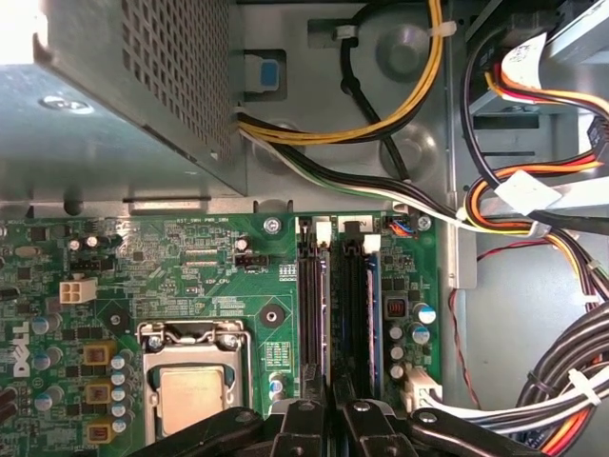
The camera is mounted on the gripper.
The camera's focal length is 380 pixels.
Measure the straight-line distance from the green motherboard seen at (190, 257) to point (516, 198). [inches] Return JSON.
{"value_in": 5.4}
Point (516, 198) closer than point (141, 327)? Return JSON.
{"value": true}
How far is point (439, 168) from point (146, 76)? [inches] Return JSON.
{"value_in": 6.2}
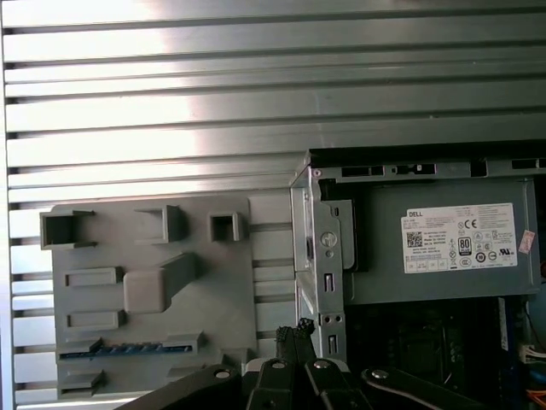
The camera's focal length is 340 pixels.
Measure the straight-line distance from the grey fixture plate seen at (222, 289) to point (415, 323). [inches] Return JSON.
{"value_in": 8.3}
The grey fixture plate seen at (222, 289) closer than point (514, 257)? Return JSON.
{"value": false}
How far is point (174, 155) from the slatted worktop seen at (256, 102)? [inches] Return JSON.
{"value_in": 4.3}
